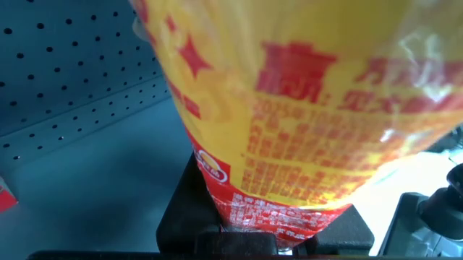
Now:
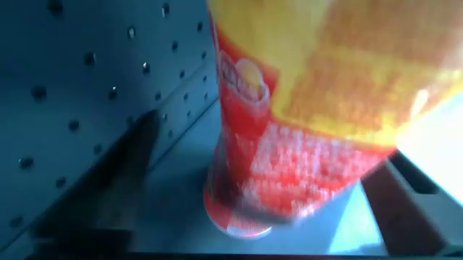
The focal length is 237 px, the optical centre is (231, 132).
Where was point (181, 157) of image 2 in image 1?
[141, 117]
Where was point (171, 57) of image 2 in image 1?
[149, 63]
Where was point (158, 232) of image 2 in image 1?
[118, 144]
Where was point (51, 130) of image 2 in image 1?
[95, 72]
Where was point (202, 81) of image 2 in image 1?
[163, 82]
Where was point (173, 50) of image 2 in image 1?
[151, 61]
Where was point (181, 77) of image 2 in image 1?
[152, 75]
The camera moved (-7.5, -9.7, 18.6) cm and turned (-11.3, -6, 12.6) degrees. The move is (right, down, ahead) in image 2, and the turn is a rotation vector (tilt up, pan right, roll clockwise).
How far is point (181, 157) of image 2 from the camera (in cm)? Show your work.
Same point in image 1: (141, 117)
Lens distortion: small
With the camera's turn undone = (141, 117) rotated by (11.3, 6, -12.6) degrees = (160, 88)
Disparity in y = 88 - 157 = -69 px
Pixels from centre = 88 - 132 = -44 px
Depth = (focal length * move down - pixels from centre * move ahead) / disparity = (237 * (-9.7) - (-44) * 18.6) / (-69) = (-2298.9 - (-818.4)) / (-69) = -1480.5 / (-69) = 21.5 cm
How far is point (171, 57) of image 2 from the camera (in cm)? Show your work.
Same point in image 1: (149, 63)
Lens distortion: small
With the camera's turn undone = (149, 63) rotated by (11.3, 6, -12.6) degrees = (152, 31)
Disparity in y = 31 - 57 = -26 px
Pixels from centre = 31 - 132 = -101 px
Depth = (focal length * move down - pixels from centre * move ahead) / disparity = (237 * (-9.7) - (-101) * 18.6) / (-26) = (-2298.9 - (-1878.6)) / (-26) = -420.3 / (-26) = 16.2 cm
